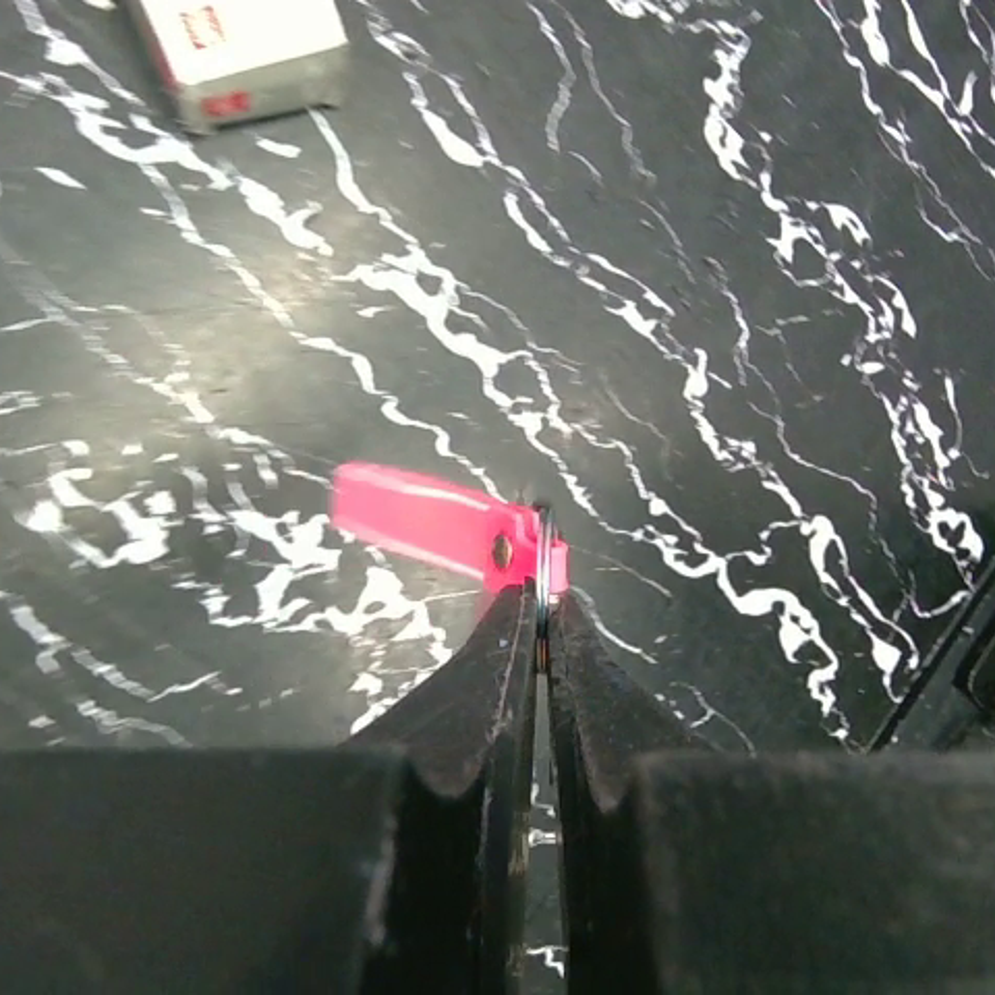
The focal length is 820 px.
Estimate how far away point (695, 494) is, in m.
0.356
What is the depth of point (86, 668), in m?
0.264
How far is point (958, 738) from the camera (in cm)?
43.1
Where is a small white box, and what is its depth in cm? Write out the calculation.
Location: (237, 61)
Endpoints: (158, 66), (343, 66)
Apparent span = 343 − 158 = 185 px
Actual span ≈ 5.6 cm
Distance from the camera = focal length × actual span / apparent span = 820 × 5.6 / 185 = 24.8 cm
